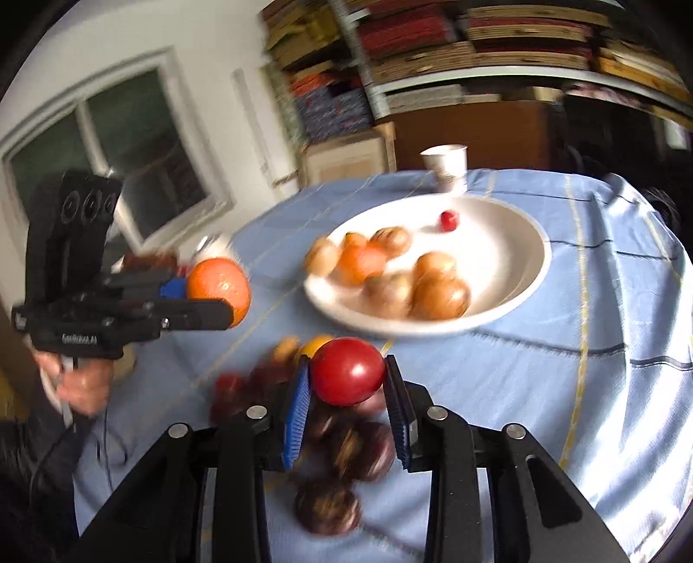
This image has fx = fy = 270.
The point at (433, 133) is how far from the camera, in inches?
41.7 inches.
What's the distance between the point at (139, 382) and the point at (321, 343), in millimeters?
Approximately 300 millimeters.
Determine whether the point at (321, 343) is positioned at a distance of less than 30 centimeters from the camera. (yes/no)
Yes.
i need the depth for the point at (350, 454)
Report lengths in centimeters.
Somewhere near 13.6 centimeters.
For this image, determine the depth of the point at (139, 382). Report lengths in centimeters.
It's about 27.6 centimeters away.
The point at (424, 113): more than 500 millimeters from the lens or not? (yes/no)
Yes.
